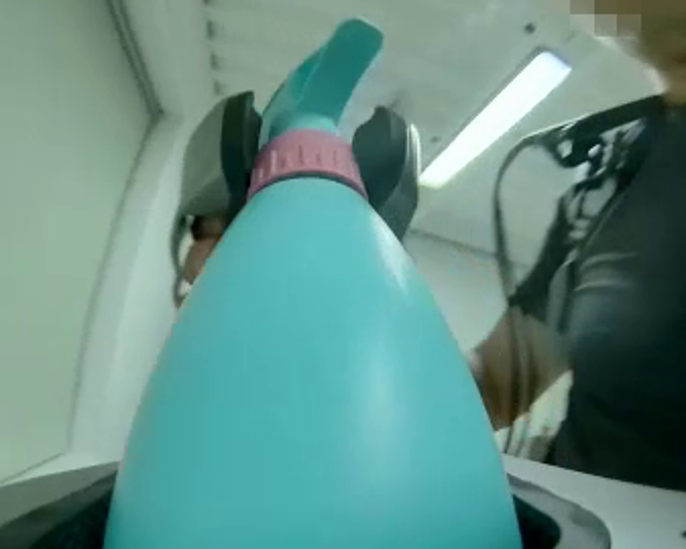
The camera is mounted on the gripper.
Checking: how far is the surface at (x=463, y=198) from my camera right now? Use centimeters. It's roughly 287.6 centimeters from the lens.
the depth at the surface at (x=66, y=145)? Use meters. About 0.998 meters.
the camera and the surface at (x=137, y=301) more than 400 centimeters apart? no
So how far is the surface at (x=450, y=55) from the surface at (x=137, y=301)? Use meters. Approximately 2.341 meters.
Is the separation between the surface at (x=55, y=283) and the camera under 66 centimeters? no
